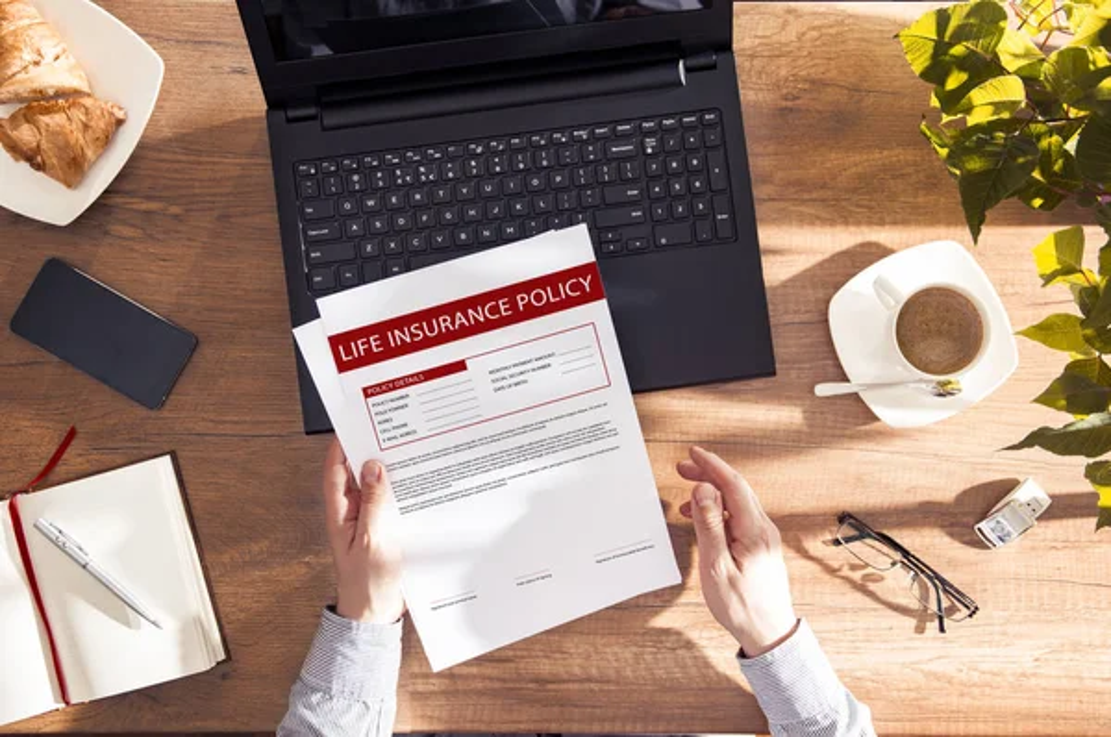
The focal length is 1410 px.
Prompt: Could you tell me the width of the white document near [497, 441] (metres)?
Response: Approximately 0.233 metres.

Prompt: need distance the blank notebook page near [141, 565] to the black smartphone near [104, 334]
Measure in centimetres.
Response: Somewhere around 19.6 centimetres.

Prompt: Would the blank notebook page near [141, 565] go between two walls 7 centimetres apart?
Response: no

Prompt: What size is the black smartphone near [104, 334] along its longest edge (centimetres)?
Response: Looks like 14.6 centimetres.

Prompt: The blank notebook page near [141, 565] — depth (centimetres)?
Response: Estimated at 117.0 centimetres.

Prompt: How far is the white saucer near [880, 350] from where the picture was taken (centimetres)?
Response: Looks like 115.7 centimetres.

